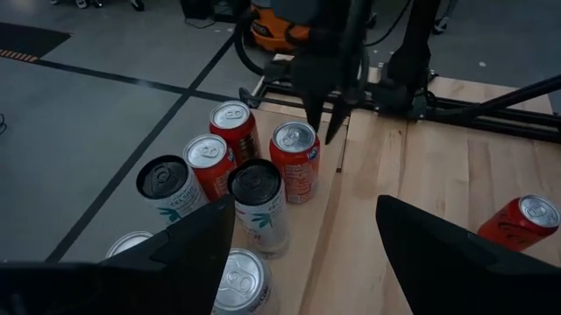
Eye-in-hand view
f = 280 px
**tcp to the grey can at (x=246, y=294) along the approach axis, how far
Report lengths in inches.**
Estimated 3.7 inches.

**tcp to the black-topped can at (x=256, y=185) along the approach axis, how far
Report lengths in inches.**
Estimated 6.2 inches.

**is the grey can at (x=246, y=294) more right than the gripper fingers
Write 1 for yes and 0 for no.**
0

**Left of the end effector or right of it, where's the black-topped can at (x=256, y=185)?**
Should be left.

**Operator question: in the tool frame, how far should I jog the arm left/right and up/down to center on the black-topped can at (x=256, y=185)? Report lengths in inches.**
Move the gripper 1.4 inches left and 2.5 inches down.

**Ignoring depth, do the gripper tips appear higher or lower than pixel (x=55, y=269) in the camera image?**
In the camera image, the gripper tips appear higher than pixel (x=55, y=269).

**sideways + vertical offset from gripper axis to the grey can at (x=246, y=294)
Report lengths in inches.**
In the gripper's own frame, pointing the fingers straight at the grey can at (x=246, y=294) calls for a shift of 1.6 inches left and 5.4 inches down.

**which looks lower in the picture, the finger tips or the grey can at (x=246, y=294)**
In the picture, the grey can at (x=246, y=294) appears lower than the finger tips.

